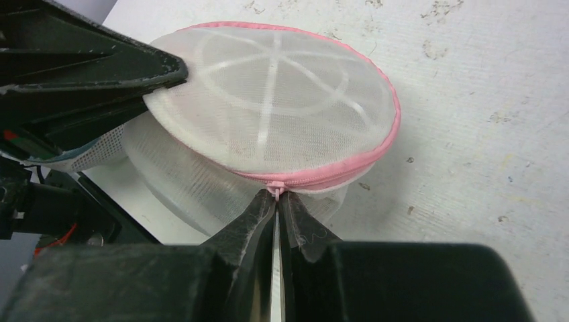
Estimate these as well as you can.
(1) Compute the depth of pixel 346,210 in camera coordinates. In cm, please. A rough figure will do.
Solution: 26 cm
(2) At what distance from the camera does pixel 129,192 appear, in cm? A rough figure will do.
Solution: 38 cm
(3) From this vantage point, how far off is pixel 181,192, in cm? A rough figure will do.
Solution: 17 cm
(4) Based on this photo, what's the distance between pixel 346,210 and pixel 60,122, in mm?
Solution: 215 mm
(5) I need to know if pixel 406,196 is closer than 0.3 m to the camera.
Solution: yes
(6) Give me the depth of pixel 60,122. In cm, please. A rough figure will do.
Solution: 15 cm
